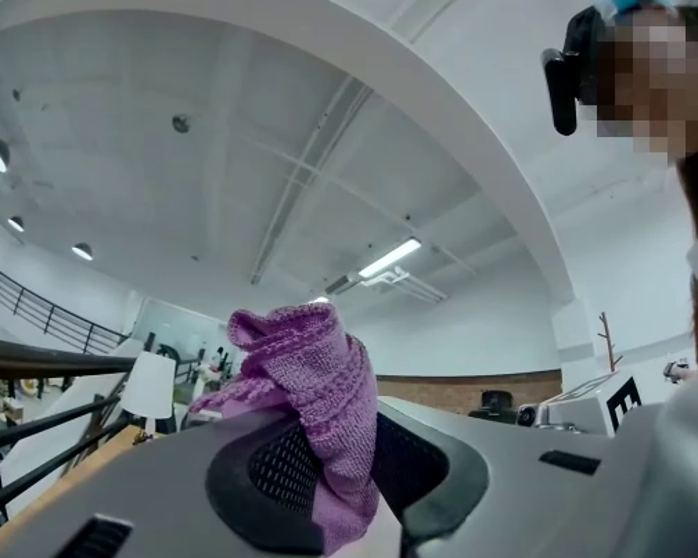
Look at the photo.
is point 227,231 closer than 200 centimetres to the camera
no
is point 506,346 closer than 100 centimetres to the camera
no
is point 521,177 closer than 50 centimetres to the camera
no
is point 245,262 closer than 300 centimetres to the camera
no
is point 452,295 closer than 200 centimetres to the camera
no
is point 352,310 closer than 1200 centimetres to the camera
yes
